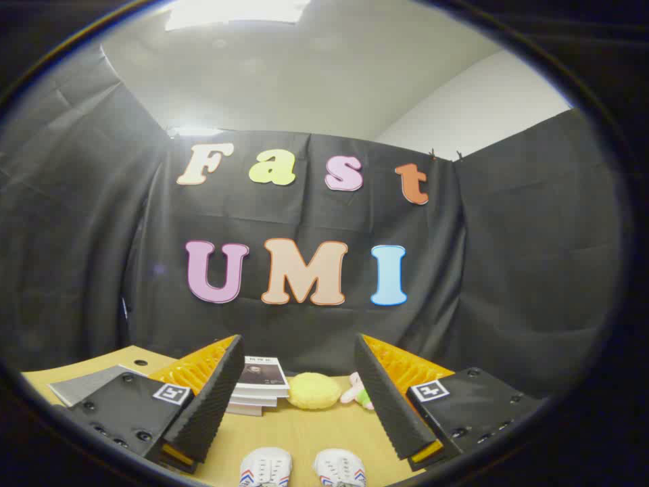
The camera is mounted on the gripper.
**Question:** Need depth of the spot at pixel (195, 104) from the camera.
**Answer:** Roughly 1.863 metres.

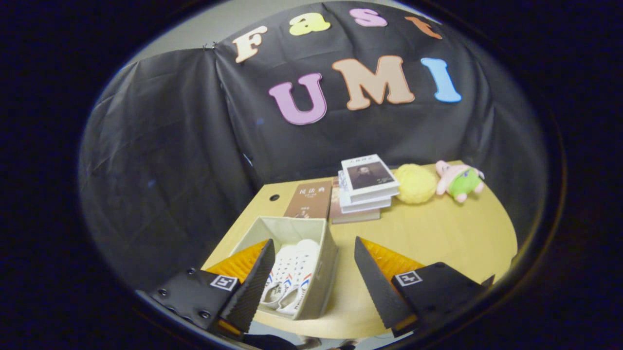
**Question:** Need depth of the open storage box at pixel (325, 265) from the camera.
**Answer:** Roughly 0.295 metres.

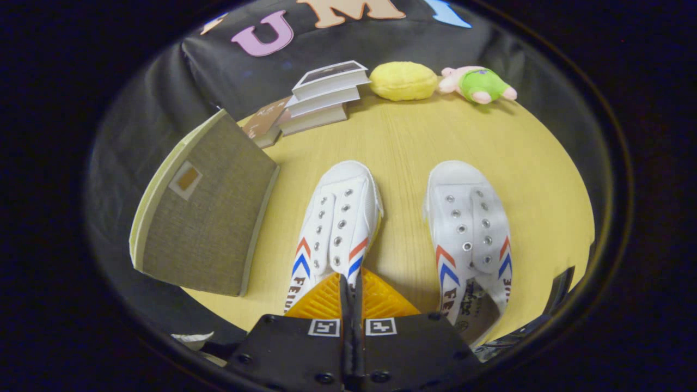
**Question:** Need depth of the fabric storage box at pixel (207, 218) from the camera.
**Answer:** Roughly 0.167 metres.

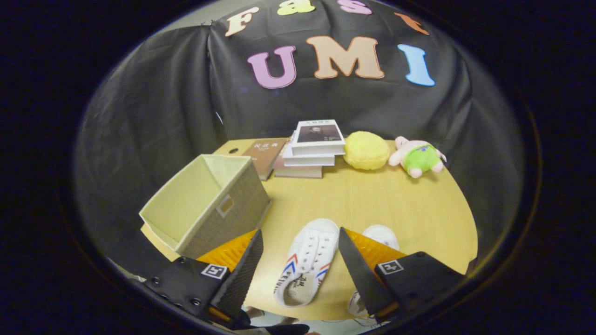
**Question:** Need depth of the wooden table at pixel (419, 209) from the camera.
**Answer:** Roughly 0.313 metres.

